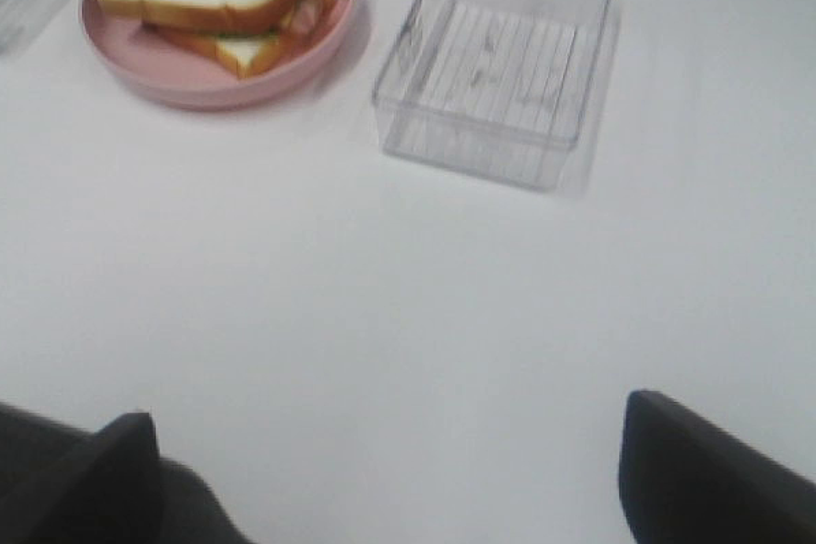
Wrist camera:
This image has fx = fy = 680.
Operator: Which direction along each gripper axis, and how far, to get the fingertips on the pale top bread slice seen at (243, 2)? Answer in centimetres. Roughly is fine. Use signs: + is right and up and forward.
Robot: [-8, 8, 40]
